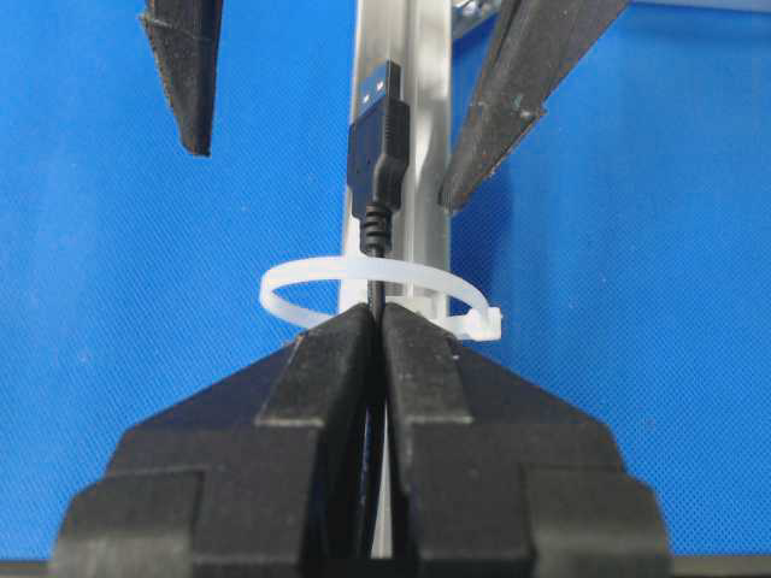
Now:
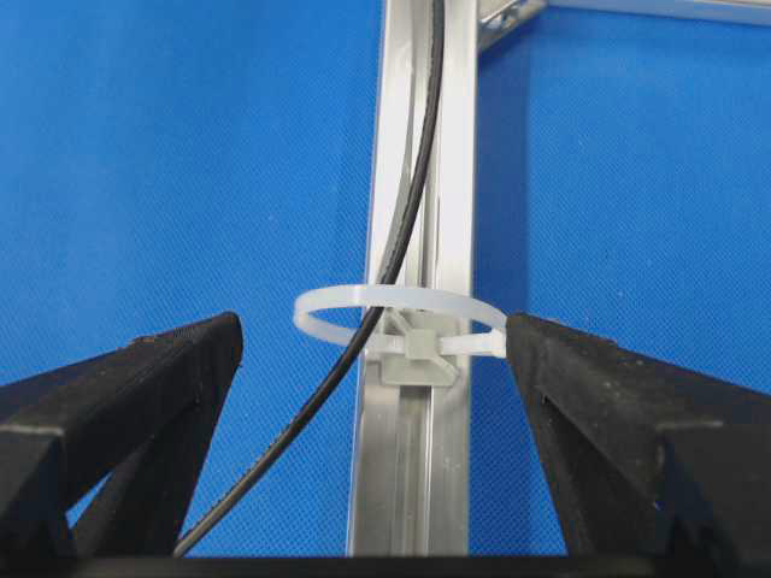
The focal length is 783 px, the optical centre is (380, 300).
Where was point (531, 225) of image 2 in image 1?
[510, 212]
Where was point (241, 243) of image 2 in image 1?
[213, 234]
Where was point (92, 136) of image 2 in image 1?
[60, 129]
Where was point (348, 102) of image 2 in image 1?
[322, 92]
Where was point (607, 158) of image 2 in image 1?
[586, 144]
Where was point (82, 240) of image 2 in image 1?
[49, 233]
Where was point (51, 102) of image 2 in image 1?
[18, 96]
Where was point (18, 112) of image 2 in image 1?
out of view
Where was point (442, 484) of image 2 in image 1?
hidden
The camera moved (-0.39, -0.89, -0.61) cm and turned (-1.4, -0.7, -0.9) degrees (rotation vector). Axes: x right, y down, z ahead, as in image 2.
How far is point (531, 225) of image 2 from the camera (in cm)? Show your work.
Same point in image 1: (510, 212)
Lens distortion: small
Without the rotation = (510, 212) rotated by (1.4, 0.7, 0.9) degrees = (522, 195)
Parallax in y = 195 - 225 = -30 px
Pixels from centre = 195 - 300 = -105 px
Depth = (focal length * move down - pixels from centre * move ahead) / parallax = (783 * (-0.89) - (-105) * (-0.61)) / (-30) = (-696.87 - 64.05) / (-30) = -760.92 / (-30) = 25.4 cm
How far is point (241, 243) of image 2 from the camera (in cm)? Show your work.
Same point in image 1: (213, 234)
Lens distortion: small
Without the rotation = (213, 234) rotated by (1.4, 0.7, 0.9) degrees = (224, 212)
Parallax in y = 212 - 243 = -31 px
Pixels from centre = 212 - 300 = -88 px
Depth = (focal length * move down - pixels from centre * move ahead) / parallax = (783 * (-0.89) - (-88) * (-0.61)) / (-31) = (-696.87 - 53.68) / (-31) = -750.55 / (-31) = 24.2 cm
